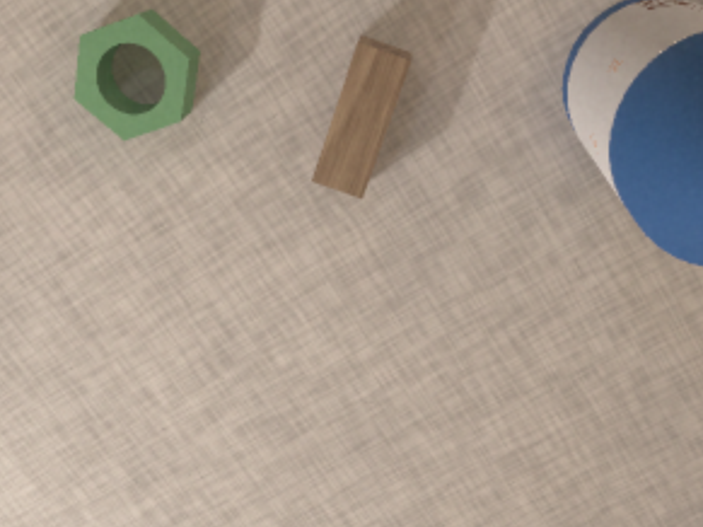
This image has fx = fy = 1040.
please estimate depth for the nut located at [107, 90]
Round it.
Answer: approximately 38 cm
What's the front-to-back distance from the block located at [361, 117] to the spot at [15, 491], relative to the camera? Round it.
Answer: approximately 8 cm
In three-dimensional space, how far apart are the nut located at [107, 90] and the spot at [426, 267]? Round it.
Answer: approximately 14 cm
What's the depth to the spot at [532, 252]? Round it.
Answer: approximately 40 cm
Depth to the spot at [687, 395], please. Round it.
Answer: approximately 42 cm
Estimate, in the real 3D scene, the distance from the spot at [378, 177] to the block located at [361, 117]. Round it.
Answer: approximately 3 cm
